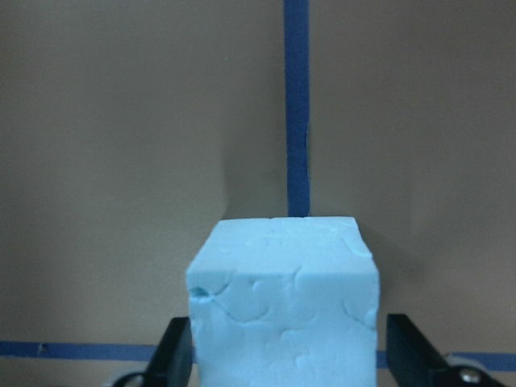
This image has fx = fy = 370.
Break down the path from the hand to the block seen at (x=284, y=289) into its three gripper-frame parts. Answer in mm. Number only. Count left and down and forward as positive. (4, -34, -45)
